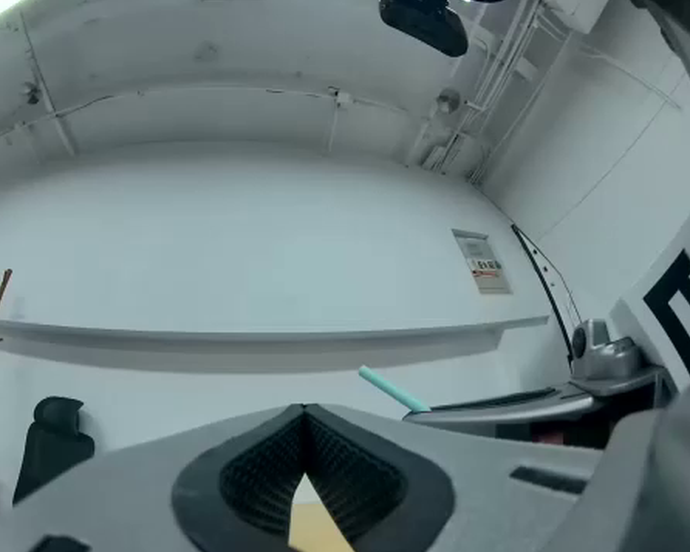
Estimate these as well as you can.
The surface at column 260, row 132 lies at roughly 5.8 ft from the camera.
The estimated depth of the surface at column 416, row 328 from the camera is 4.2 ft.
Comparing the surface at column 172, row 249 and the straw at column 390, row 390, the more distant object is the surface at column 172, row 249.
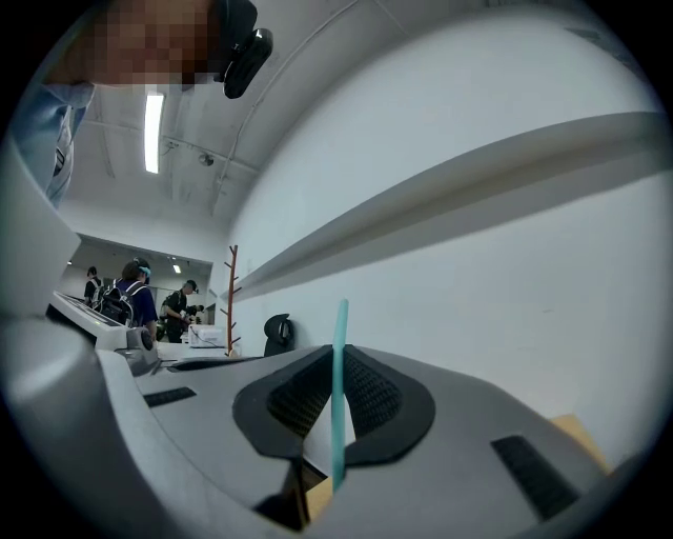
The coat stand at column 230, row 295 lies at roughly 3.9 ft from the camera.
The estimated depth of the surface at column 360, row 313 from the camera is 2.2 ft.
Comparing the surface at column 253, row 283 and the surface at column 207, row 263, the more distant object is the surface at column 207, row 263.
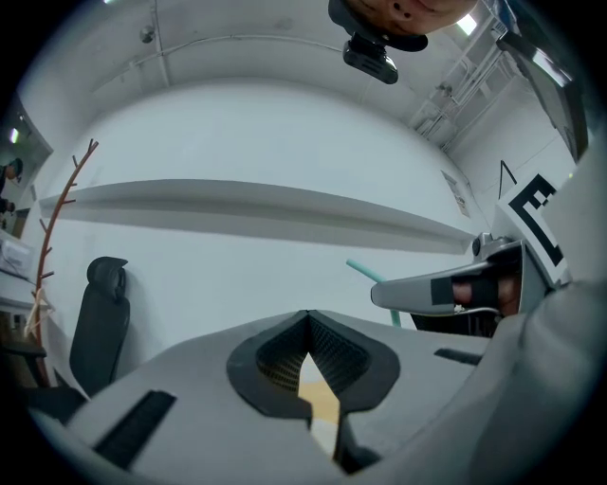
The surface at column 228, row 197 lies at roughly 2.0 ft from the camera.
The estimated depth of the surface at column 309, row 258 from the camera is 2.2 ft.
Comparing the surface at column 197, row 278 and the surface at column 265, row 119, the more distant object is the surface at column 265, row 119.
